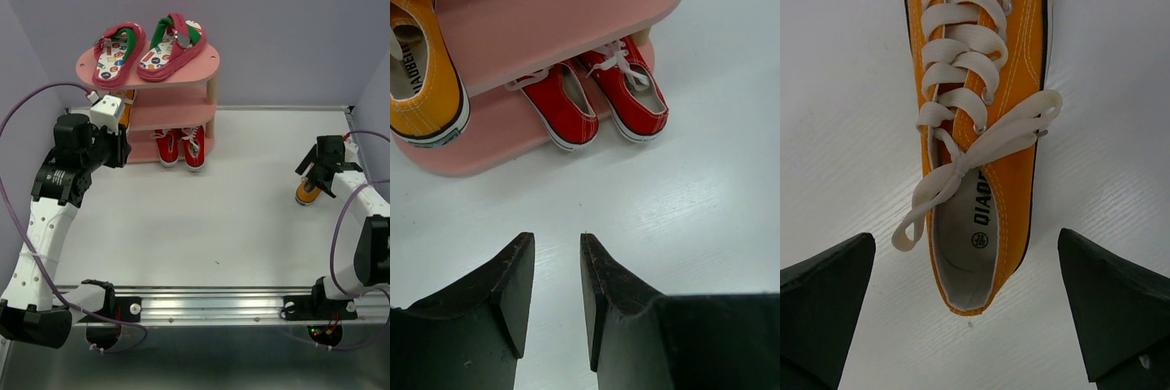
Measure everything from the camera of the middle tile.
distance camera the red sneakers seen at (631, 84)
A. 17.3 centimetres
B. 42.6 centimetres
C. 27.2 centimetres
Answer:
B. 42.6 centimetres
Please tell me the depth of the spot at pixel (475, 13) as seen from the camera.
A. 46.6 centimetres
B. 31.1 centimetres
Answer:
B. 31.1 centimetres
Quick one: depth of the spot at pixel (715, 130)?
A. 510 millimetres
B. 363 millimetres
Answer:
A. 510 millimetres
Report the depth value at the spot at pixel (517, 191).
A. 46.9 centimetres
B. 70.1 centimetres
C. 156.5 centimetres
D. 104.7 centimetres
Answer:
A. 46.9 centimetres
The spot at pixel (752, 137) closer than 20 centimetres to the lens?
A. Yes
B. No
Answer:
B. No
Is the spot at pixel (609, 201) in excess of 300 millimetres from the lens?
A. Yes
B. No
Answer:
A. Yes
